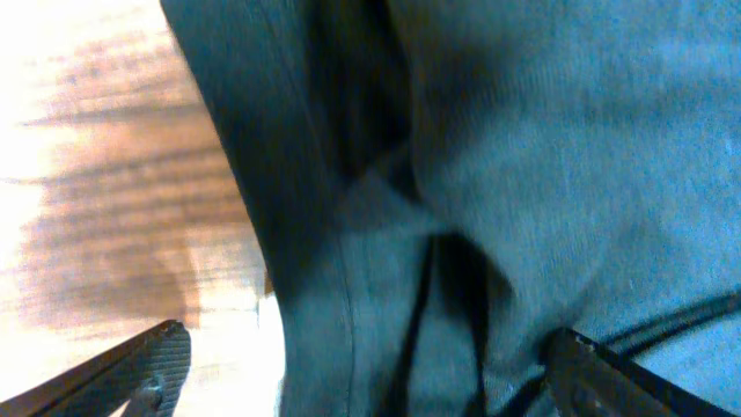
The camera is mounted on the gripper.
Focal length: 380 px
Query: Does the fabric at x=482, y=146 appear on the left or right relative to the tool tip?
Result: Right
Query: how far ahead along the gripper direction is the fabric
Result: About 1.1 cm
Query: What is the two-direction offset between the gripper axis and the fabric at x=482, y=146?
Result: Right 2.6 cm and up 4.8 cm
